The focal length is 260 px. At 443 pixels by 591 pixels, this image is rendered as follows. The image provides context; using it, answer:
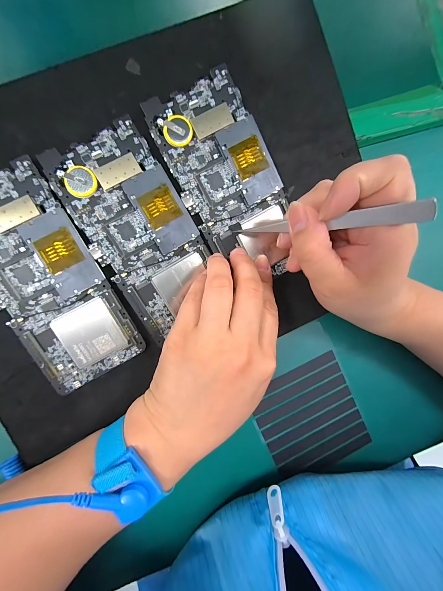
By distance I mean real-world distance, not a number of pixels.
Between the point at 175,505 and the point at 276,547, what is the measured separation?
9.4 cm

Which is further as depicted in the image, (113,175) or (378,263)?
(113,175)

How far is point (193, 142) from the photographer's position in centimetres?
19.3

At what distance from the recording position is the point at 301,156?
213 millimetres

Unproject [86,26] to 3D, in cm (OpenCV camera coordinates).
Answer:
(-24.4, -48.6, 47.3)

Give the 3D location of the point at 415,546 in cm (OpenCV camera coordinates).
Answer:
(12.2, 15.8, 16.4)

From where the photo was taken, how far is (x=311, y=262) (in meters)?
0.157

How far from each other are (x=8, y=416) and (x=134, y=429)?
0.111m

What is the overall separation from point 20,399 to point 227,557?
18.7 centimetres

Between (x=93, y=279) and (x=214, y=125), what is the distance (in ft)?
0.465

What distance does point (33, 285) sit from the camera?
18.4cm

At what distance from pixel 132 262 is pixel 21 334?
0.093 metres

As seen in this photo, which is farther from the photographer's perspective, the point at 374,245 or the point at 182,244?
the point at 182,244

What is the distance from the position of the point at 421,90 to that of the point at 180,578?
0.436 meters

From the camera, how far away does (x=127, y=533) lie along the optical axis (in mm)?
204

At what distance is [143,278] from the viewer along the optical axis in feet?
0.647

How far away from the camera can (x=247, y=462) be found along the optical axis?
0.755 ft

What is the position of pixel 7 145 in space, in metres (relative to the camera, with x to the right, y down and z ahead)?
(-0.143, -0.101, 0.176)

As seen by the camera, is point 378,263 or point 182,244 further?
point 182,244

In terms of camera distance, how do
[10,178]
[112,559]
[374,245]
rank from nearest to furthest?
[374,245]
[10,178]
[112,559]

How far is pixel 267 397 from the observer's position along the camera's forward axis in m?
0.239

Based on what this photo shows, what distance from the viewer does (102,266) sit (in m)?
0.190

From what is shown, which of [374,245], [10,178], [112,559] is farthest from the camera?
[112,559]
